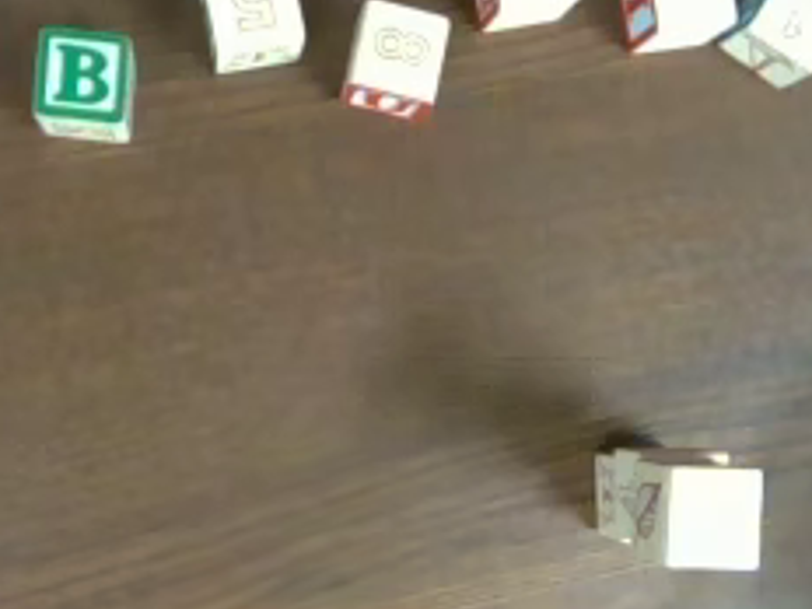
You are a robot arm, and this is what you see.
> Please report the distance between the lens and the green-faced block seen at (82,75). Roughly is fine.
Estimated at 37 centimetres.
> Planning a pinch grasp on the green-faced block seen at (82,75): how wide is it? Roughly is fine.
Close to 3 centimetres.
